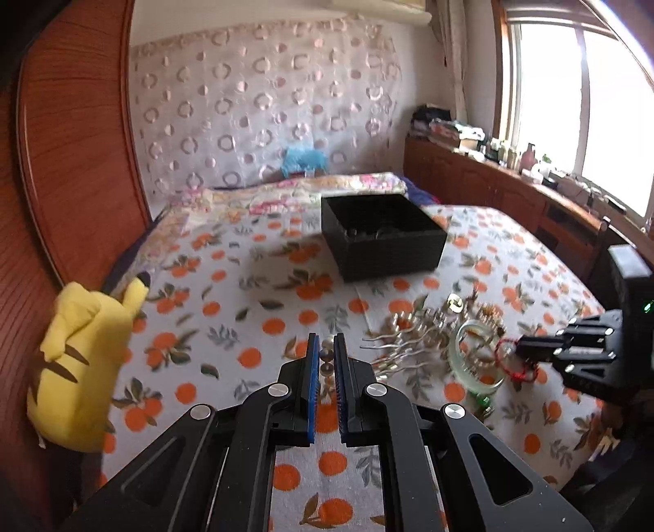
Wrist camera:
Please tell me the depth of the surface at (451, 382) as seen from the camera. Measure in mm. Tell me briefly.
About 181 mm from the camera.
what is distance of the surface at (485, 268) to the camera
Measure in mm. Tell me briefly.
Estimated at 306 mm.
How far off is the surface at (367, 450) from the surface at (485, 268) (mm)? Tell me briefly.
Straight line: 288 mm.
